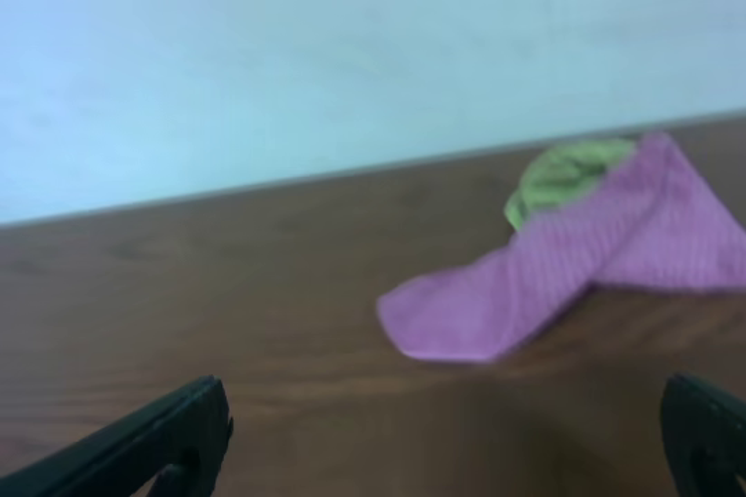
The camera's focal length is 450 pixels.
**Should a rope on the purple cloth at x=649, y=235 be pulled leftwards to centre it in the frame?
A: yes
B: no**
A

**Suppose the green cloth at x=567, y=171 gets flicked horizontally so it crosses the whole picture before leaving. Does it go left or right?
A: right
B: left**
B

